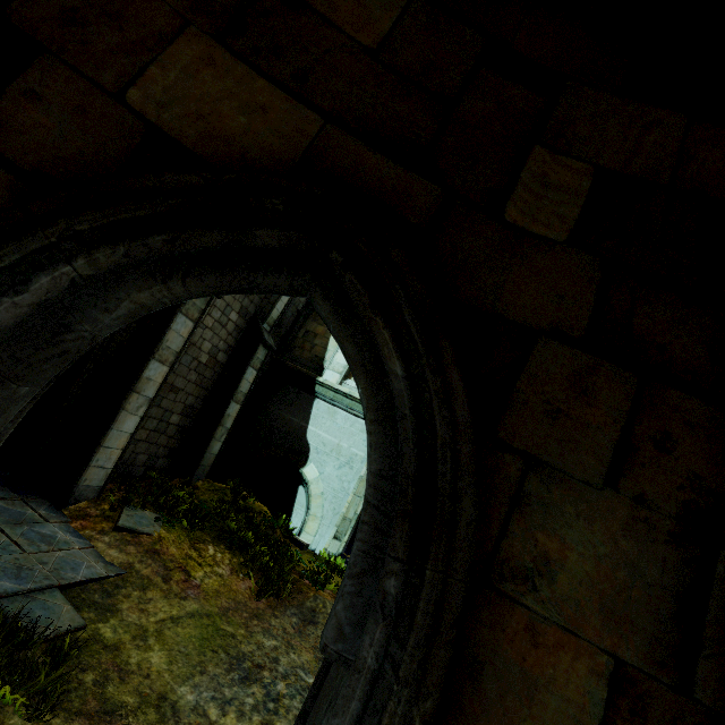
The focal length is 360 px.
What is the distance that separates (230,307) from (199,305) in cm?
204

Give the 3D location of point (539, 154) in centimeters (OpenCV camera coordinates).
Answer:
(72, -84, 147)

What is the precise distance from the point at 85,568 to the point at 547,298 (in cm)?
722

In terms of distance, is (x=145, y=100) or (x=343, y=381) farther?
(x=343, y=381)

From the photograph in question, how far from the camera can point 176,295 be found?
1314 millimetres

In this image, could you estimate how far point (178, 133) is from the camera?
122 cm

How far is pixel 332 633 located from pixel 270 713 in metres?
5.24

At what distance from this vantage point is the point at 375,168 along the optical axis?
1.37 meters

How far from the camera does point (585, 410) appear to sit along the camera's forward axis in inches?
45.4

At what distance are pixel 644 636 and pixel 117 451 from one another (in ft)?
28.7

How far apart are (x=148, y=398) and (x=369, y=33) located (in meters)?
8.12

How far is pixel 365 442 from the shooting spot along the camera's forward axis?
11766 millimetres

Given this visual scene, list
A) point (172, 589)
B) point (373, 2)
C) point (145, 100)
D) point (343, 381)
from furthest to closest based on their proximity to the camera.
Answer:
point (343, 381) > point (172, 589) > point (373, 2) > point (145, 100)

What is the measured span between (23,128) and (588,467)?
196 centimetres

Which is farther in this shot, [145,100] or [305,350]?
[305,350]

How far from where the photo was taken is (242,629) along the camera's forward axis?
6129 mm

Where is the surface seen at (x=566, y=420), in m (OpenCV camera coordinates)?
(0.65, 0.18, 1.15)

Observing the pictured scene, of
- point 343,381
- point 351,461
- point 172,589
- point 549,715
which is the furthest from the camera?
point 343,381

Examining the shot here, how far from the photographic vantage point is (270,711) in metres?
4.70

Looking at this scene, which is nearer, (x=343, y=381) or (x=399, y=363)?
(x=399, y=363)

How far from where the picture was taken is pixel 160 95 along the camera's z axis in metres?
1.21

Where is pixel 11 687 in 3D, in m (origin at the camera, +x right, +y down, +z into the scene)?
(-3.29, 3.04, 3.40)

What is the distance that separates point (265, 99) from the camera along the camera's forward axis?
132 cm
